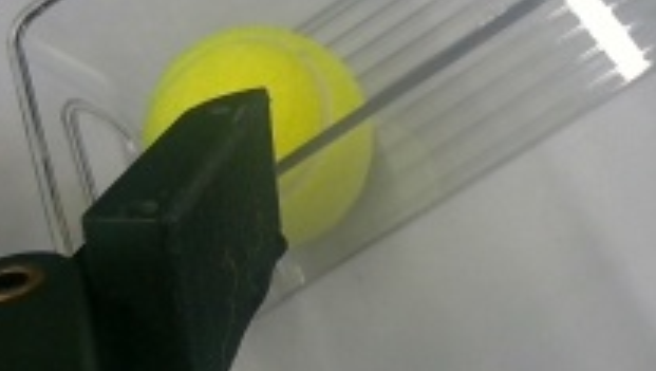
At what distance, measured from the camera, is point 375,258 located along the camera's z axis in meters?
0.231

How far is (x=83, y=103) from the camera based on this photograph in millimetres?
239

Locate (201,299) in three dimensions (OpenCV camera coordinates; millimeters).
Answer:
(-14, 13, 81)

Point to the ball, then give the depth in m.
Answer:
[315, 90], 0.195 m

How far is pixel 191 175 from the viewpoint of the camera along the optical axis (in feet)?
0.271

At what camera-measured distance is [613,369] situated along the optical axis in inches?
7.38

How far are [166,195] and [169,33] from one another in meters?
0.196

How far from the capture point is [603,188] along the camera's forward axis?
20.2 centimetres

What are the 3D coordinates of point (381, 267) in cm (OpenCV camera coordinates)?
(1.9, 2.7, 22.9)

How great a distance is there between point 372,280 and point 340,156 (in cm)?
5.8

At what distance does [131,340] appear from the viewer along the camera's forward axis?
8.0 cm

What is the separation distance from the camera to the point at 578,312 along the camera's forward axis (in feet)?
0.642

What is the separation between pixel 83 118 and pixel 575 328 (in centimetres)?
16.8

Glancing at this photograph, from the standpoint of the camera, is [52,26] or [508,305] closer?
[508,305]

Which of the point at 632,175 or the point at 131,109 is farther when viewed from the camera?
the point at 131,109

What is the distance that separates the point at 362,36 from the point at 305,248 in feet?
0.266

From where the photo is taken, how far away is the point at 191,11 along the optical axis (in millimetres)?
259

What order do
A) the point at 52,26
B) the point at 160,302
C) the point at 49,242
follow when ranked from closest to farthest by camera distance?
the point at 160,302, the point at 52,26, the point at 49,242
